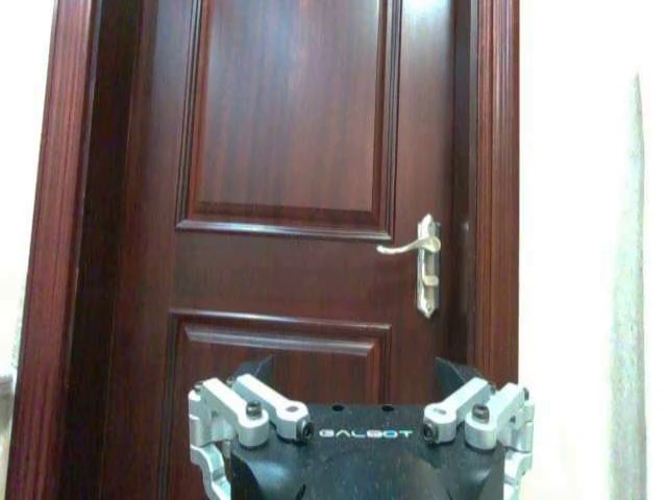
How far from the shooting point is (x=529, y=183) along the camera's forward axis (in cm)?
56.7

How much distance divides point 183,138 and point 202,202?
0.11 metres

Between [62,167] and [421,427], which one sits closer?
[421,427]

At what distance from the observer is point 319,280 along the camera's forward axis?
0.67 m

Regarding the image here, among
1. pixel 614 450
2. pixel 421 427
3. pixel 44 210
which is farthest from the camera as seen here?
pixel 44 210

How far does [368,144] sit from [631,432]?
1.865 feet

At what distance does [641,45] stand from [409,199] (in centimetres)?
42.9

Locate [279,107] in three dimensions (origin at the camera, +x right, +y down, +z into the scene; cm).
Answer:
(-12.4, -22.0, 70.2)

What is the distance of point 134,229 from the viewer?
688 millimetres

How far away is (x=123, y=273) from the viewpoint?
68.2cm

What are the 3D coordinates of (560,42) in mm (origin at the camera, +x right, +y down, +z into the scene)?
(382, -269, 587)

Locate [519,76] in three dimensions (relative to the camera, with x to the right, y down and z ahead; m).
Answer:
(0.309, -0.223, 0.584)

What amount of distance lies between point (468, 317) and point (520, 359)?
93mm

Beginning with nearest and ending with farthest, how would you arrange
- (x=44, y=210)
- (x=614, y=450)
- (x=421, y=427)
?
(x=421, y=427), (x=614, y=450), (x=44, y=210)

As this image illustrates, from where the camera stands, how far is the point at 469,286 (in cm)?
56.9

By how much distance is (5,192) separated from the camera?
60.5 cm

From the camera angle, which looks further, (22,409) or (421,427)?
(22,409)

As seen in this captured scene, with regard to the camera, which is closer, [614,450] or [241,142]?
[614,450]

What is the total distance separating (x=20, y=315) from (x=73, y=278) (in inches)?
3.68

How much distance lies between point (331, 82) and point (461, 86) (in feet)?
0.84

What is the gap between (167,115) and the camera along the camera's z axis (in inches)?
27.86

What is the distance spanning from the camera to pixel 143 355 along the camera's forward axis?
66.8cm

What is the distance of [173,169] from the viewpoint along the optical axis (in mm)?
697
